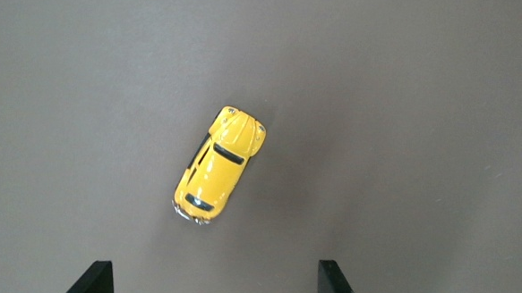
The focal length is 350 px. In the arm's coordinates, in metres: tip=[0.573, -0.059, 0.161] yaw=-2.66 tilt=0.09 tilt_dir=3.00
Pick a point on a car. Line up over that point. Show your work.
Car: at (218, 163)
Spot straight below the gripper: (215, 188)
Gap right in the picture ~ 0.004 m
Gap up in the picture ~ 0.022 m
Picture right, in the arm's axes = (cos(yaw), sin(yaw)) = (cos(-2.66), sin(-2.66)) = (-0.886, -0.463)
Picture up, in the arm's axes = (-sin(yaw), cos(yaw)) = (0.463, -0.886)
Move = gap right * picture right + gap up * picture up = 0.004 * (-0.886, -0.463) + 0.022 * (0.463, -0.886) = (0.007, -0.021) m
Target = tip + move = (0.573, -0.059) + (0.007, -0.021) = (0.580, -0.080) m
Distance to move = sqrt(0.007**2 + (-0.021)**2) = 0.022 m
Lined up already (within 0.02 m)? 0.022 >= 0.02, so no
